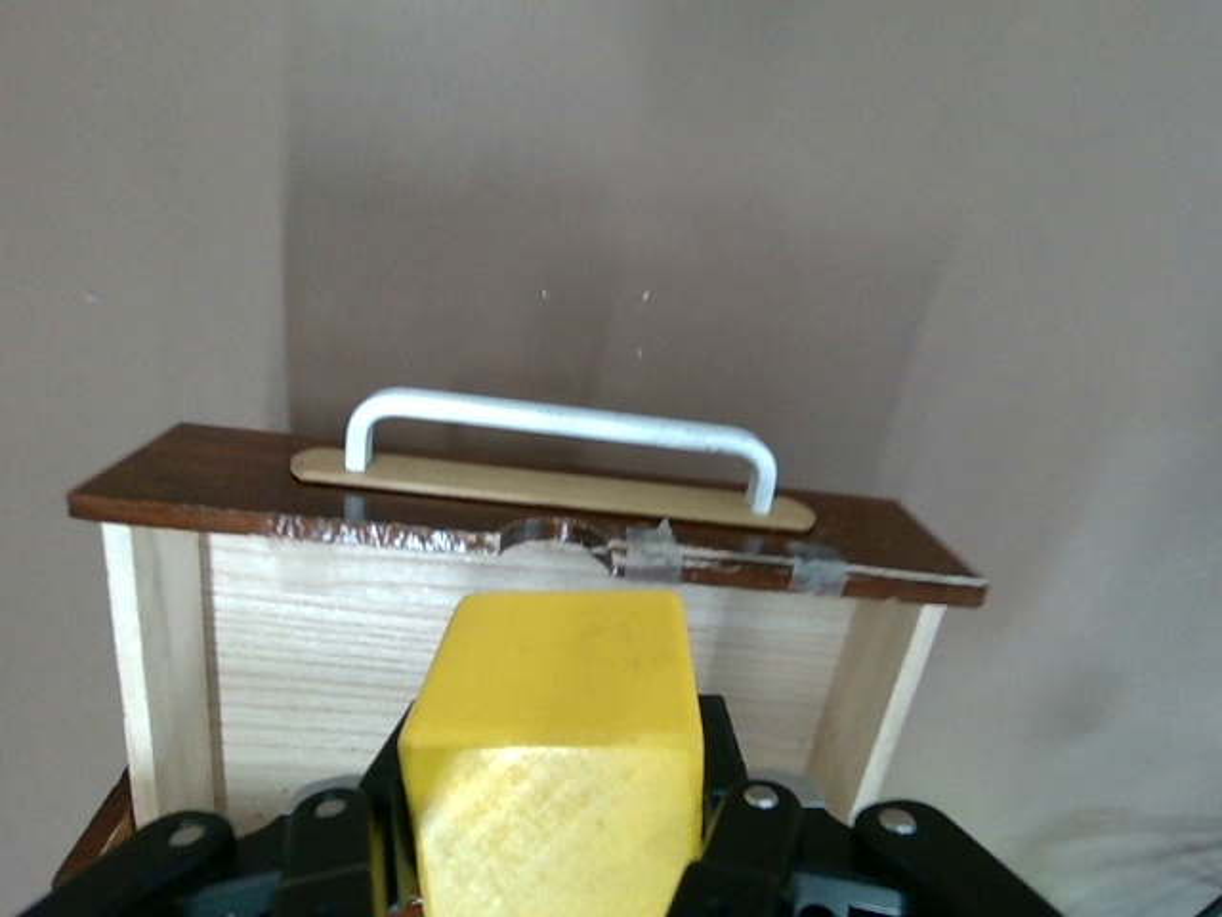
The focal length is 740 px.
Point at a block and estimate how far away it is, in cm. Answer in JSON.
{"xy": [554, 744], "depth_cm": 11.1}
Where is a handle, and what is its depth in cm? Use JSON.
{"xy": [392, 402], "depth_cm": 26.7}
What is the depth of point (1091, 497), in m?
0.477
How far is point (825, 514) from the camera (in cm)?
31.1
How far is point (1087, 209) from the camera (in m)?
0.398
